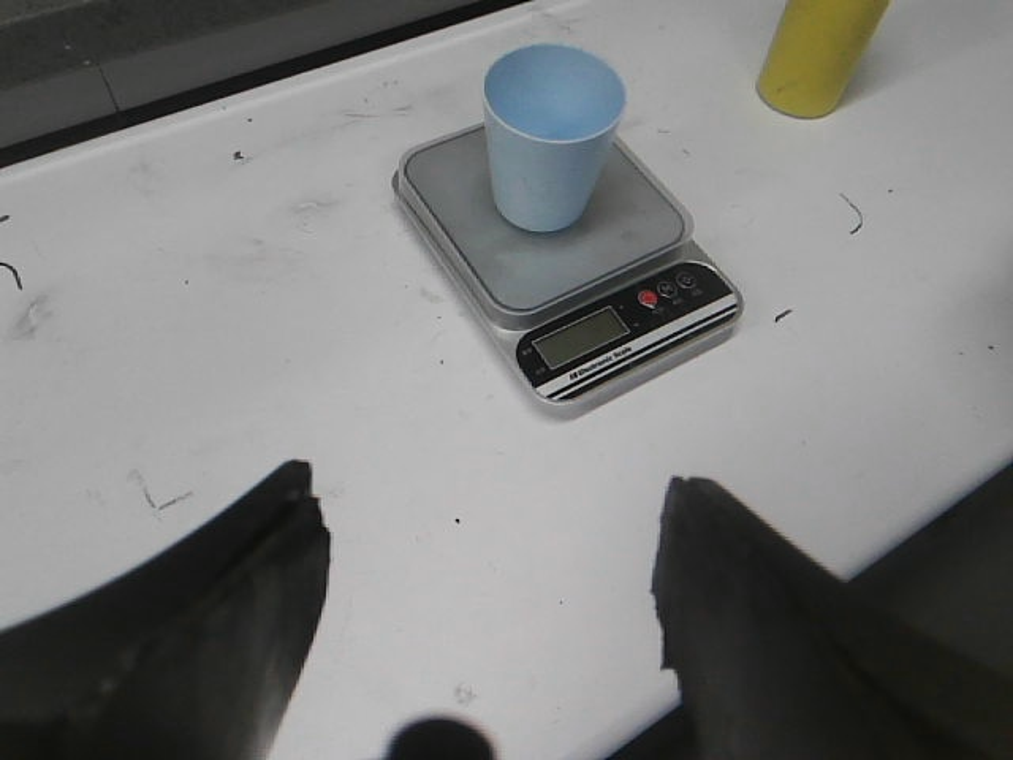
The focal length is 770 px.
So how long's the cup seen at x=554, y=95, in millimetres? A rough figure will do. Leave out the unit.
100
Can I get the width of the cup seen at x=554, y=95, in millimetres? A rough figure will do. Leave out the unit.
66
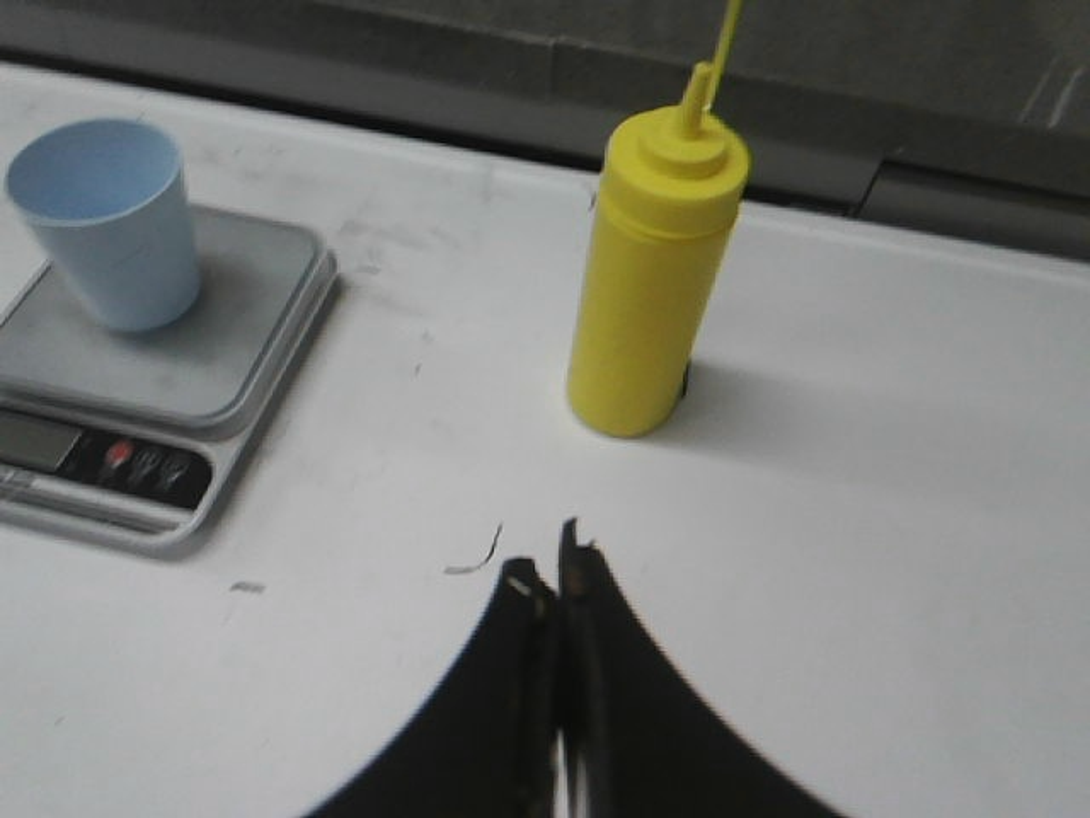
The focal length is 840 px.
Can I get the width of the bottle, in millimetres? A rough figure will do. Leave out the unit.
57
